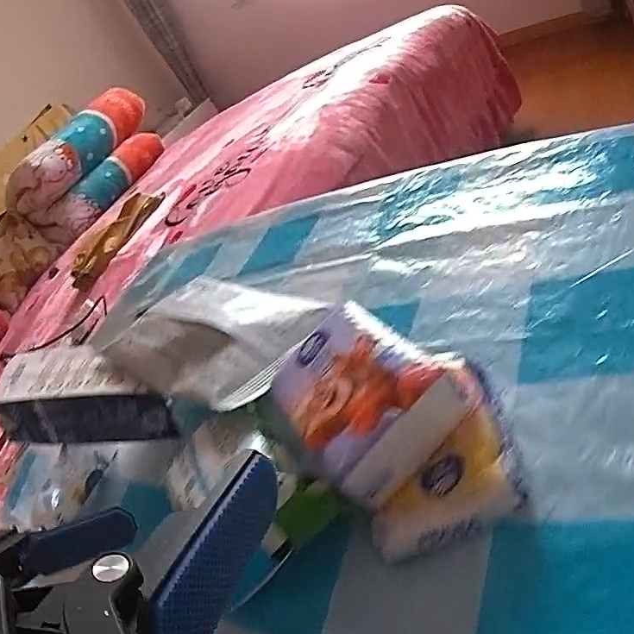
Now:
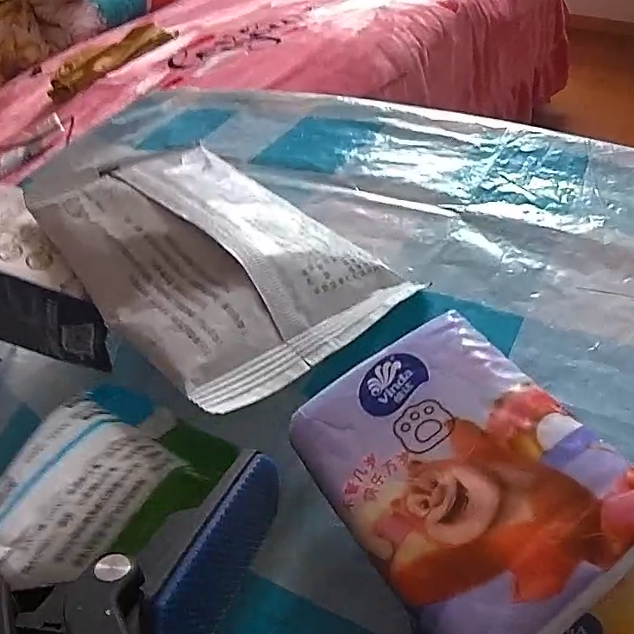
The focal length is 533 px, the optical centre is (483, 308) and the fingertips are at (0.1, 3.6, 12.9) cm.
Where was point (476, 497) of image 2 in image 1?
[341, 391]
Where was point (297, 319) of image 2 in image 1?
[270, 353]
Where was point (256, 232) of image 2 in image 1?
[240, 313]
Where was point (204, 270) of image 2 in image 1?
[212, 345]
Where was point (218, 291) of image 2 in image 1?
[221, 353]
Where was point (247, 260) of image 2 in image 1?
[235, 330]
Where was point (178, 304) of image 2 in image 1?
[202, 368]
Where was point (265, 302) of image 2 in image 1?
[247, 349]
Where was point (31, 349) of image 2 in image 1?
[125, 440]
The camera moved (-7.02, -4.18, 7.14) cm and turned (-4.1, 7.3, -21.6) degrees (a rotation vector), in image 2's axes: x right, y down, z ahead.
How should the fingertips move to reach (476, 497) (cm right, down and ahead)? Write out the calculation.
Match in image 1: (341, 391)
Lens distortion: small
Corrected for the turn = (341, 391) rotated by (4.1, -7.3, 21.6) degrees = (253, 283)
Shift in x = 253 - 476 = -223 px
Pixels from centre = 253 - 483 = -230 px
Depth = (focal length × move right - pixels from centre × move ahead) / shift = (533 × (-7.02) - (-230) × 7.14) / (-223) = (-3741.66 - (-1642.2)) / (-223) = -2099.46 / (-223) = 9.4 cm
Right of the camera ≈ -0.1 cm
Down from the camera ≈ 3.5 cm
Offset = (right, down, depth) - fingertips = (-0.1, 3.5, 9.4) - (0.1, 3.6, 12.9) = (-0.2, -0.1, -3.5) cm
If I closed now, would that point be between the fingertips? maybe
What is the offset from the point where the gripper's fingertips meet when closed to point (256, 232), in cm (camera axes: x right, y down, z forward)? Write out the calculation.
Match in image 1: (240, 313)
Lens distortion: too large to triangulate
Depth by eye ≈ 15.8 cm
Right of the camera ≈ -7.2 cm
Down from the camera ≈ -2.4 cm
Offset = (right, down, depth) - fingertips = (-7.2, -2.4, 15.8) - (0.1, 3.6, 12.9) = (-7.3, -6.0, 2.9) cm
If I closed now, would that point be between the fingertips? no
